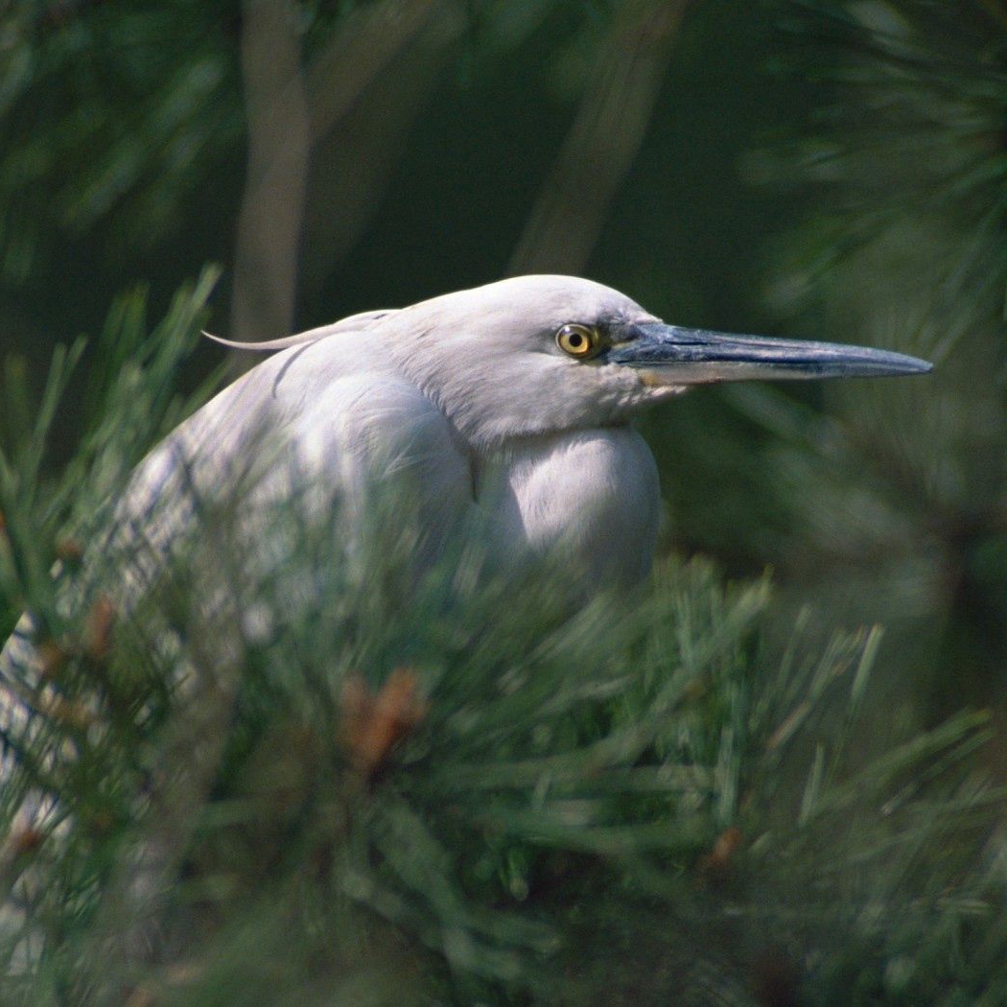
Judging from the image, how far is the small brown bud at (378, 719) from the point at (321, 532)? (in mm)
Roughly 55 millimeters.
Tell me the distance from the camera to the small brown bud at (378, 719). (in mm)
Its depth is about 574 millimeters.
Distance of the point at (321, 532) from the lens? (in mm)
About 599 millimeters from the camera.
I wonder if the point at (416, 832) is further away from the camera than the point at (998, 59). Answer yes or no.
No.
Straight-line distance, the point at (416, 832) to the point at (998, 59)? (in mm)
approx 386 millimeters
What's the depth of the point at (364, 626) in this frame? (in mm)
The point at (364, 626) sits about 590 millimeters away.
